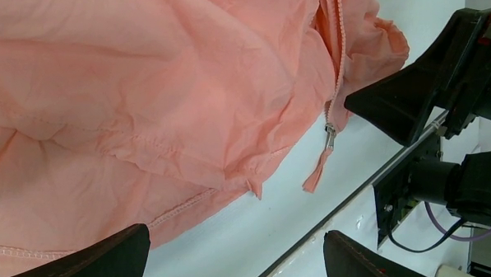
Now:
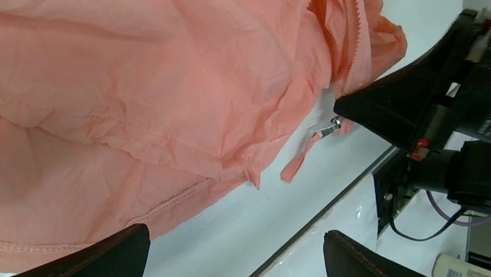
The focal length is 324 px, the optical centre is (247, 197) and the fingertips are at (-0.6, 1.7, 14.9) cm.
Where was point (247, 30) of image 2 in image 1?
[251, 48]
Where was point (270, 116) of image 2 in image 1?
[272, 129]
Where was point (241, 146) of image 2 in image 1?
[244, 157]
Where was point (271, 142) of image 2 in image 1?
[273, 153]
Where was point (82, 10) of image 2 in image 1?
[96, 34]
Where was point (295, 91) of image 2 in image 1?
[298, 104]
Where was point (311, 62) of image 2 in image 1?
[314, 77]
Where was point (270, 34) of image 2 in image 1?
[273, 51]
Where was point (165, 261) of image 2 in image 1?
[168, 268]
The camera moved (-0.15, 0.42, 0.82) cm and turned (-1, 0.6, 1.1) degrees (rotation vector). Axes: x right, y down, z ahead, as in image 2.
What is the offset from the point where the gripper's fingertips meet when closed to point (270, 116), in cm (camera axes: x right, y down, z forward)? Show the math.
Match in image 1: (272, 129)
Lens distortion: small
With the camera's turn undone = (272, 129) rotated by (1, -0.6, -1.1) degrees = (267, 123)
Disparity in y = 123 - 116 = 7 px, too small to triangulate
Estimated depth ≈ 26.8 cm
Right of the camera = (x - centre x) * depth / focal length = (270 - 247) * 26.8 / 324 = 1.9 cm
Down from the camera = (y - centre y) * depth / focal length = (116 - 197) * 26.8 / 324 = -6.7 cm
From the fingertips = (right, down, depth) - fingertips = (1.9, -6.7, 26.8) - (-0.6, 1.7, 14.9) = (2.5, -8.4, 11.9) cm
Between the fingers? no
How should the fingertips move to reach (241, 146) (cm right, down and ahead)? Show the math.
Match in image 1: (244, 157)
Lens distortion: small
With the camera's turn undone = (244, 157) rotated by (1, -0.6, -1.1) degrees = (240, 151)
Disparity in y = 151 - 146 = 5 px, too small to triangulate
Estimated depth ≈ 26.5 cm
Right of the camera = (x - centre x) * depth / focal length = (241 - 247) * 26.5 / 324 = -0.5 cm
Down from the camera = (y - centre y) * depth / focal length = (146 - 197) * 26.5 / 324 = -4.2 cm
From the fingertips = (right, down, depth) - fingertips = (-0.5, -4.2, 26.5) - (-0.6, 1.7, 14.9) = (0.1, -5.9, 11.6) cm
Between the fingers? no
